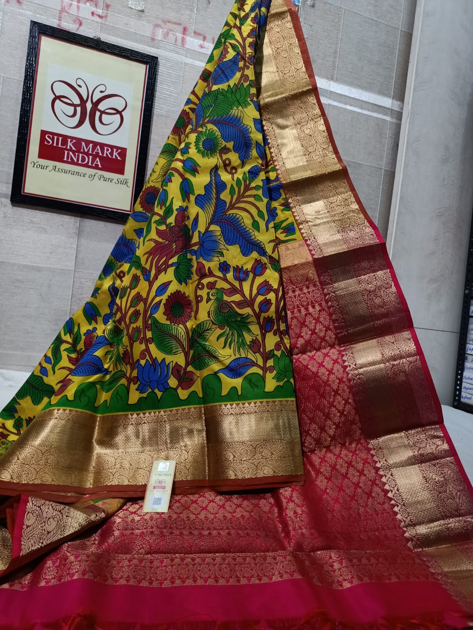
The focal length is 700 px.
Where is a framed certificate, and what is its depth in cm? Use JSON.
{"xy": [82, 124], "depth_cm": 148.4}
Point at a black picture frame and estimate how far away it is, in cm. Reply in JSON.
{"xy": [27, 117], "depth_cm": 144.5}
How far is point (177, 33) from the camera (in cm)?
153.7
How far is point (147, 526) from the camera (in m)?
0.904
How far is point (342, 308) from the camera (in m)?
1.055
